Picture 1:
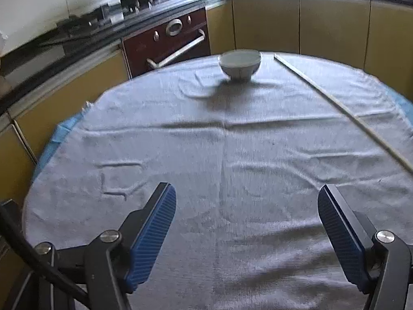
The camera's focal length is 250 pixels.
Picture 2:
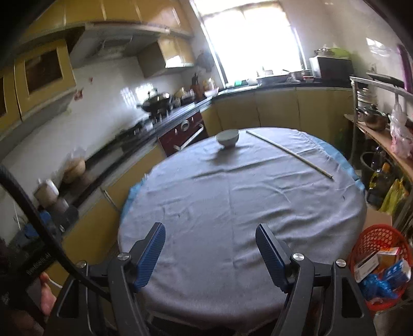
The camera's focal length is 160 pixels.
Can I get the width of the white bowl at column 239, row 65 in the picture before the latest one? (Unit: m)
0.102
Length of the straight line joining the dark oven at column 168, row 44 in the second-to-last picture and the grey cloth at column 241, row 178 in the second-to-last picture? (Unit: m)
0.740
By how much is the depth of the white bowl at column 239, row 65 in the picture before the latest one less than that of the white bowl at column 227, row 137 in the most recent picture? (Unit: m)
0.139
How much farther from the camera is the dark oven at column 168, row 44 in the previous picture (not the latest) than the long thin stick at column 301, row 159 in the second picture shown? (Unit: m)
0.445
